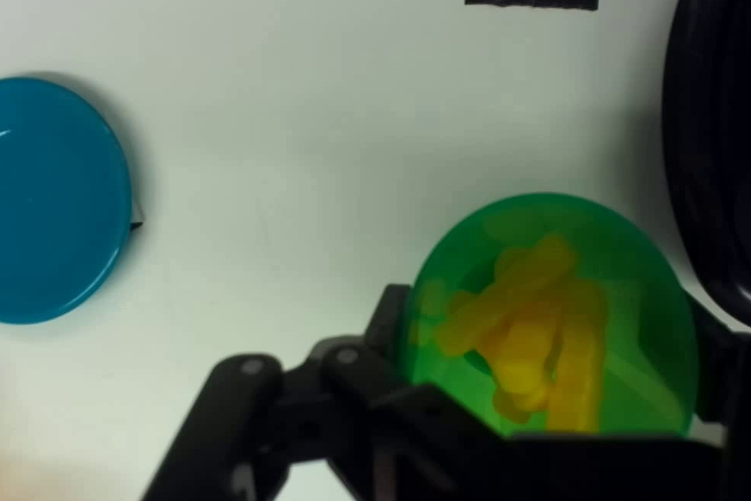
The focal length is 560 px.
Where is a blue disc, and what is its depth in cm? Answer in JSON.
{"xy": [24, 202], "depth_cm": 22.9}
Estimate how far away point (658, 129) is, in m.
0.21
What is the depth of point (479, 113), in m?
0.21
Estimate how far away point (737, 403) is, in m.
0.09
